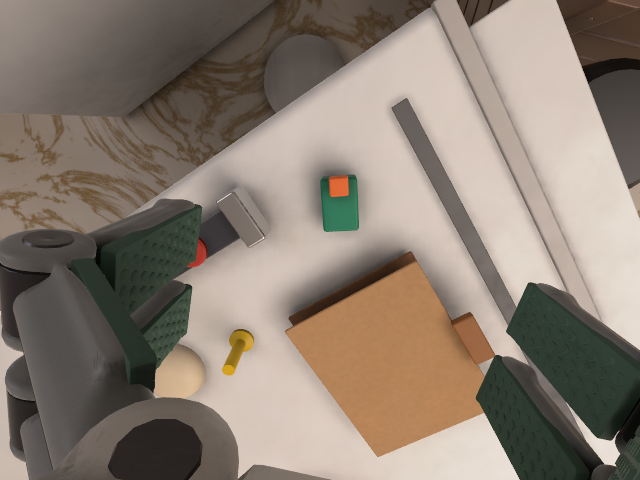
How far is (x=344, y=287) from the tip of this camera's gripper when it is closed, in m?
0.22

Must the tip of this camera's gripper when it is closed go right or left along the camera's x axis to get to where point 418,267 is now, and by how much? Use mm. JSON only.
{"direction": "right", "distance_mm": 76}

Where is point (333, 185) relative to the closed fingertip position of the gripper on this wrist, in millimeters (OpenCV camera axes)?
(1, -69, 165)

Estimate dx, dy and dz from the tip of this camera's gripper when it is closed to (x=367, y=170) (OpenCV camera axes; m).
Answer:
(0.032, -0.087, 0.190)

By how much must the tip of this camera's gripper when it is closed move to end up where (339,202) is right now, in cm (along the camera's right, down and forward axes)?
(0.7, -5.7, 18.0)

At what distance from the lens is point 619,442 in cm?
8.2

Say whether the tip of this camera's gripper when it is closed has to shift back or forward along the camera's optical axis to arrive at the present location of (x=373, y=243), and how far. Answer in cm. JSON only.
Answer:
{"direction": "forward", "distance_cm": 21.1}

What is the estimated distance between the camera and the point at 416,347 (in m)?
0.33

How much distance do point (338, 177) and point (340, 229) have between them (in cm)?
4.8

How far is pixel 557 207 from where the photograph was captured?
0.32 m

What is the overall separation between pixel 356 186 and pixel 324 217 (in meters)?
0.04

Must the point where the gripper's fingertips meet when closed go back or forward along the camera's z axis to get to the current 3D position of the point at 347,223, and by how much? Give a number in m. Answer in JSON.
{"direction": "forward", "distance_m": 0.186}

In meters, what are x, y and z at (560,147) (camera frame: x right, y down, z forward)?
(0.209, -0.080, 0.307)

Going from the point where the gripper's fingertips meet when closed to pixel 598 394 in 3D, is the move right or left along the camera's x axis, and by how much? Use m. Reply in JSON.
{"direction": "right", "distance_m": 0.057}

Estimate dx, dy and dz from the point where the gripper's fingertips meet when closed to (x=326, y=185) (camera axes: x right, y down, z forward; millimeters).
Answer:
(-5, -71, 176)

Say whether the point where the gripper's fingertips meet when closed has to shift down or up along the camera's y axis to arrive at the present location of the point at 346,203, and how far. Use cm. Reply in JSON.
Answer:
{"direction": "up", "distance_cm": 5.6}

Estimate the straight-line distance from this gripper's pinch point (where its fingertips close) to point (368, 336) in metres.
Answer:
0.22

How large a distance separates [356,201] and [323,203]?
1.13 inches

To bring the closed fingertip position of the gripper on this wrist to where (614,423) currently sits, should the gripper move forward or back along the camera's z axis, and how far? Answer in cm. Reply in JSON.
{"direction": "back", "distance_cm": 4.5}

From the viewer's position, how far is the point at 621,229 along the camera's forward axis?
32.7 cm
